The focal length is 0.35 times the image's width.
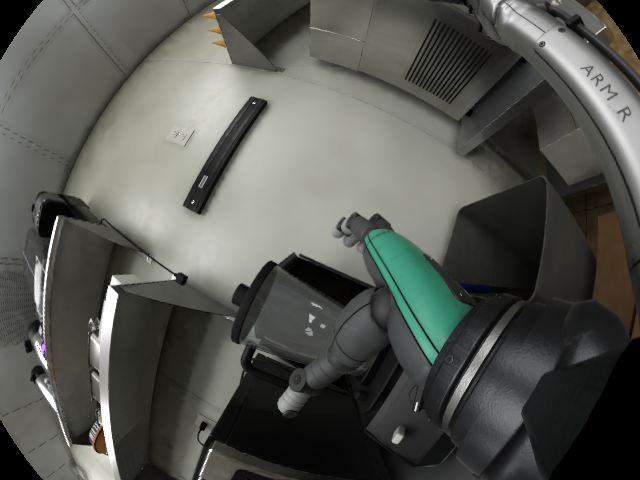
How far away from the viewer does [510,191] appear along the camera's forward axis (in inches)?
16.04

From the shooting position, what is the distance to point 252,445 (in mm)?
204

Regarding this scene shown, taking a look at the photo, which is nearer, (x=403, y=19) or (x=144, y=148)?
(x=403, y=19)

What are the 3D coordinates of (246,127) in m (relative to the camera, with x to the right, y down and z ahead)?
(-0.241, -0.369, 0.634)

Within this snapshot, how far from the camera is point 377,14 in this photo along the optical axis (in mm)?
386

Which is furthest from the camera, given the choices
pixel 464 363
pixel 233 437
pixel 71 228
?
pixel 71 228

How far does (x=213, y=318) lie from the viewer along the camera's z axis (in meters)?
0.59

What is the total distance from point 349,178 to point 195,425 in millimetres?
1065

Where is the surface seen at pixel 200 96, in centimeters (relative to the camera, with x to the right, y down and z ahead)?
(-47.9, -57.6, 66.5)

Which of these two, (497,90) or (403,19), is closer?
(403,19)

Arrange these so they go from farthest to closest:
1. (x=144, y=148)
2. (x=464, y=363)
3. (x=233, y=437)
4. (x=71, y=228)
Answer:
(x=144, y=148) > (x=71, y=228) > (x=233, y=437) > (x=464, y=363)

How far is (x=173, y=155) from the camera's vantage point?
2.084 ft

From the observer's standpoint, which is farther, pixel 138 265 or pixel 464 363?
pixel 138 265

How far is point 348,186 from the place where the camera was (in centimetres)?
64.7

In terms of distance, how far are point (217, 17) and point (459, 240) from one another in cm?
114.7

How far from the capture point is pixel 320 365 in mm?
117

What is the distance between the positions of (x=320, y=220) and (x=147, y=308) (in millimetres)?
554

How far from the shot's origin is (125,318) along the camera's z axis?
359 millimetres

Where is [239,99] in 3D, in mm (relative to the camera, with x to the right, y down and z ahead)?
(-298, -521, 667)

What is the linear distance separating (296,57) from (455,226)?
2.964ft

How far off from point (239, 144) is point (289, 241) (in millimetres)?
364

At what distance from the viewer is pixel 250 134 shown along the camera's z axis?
0.65 meters

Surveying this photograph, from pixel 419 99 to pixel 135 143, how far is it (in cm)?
118.7
